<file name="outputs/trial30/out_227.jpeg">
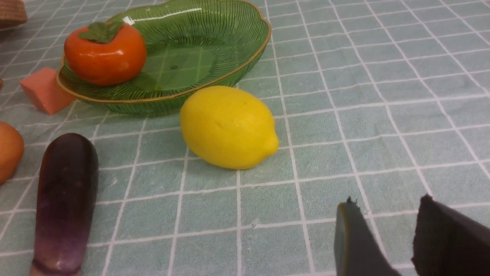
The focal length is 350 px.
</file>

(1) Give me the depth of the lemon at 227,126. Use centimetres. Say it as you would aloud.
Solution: Twenty-six centimetres
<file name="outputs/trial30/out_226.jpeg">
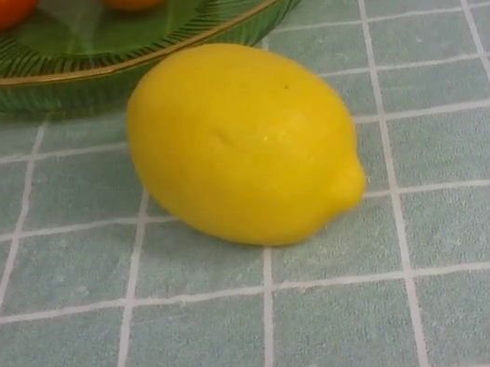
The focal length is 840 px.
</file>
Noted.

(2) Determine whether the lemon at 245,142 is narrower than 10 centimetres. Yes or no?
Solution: Yes
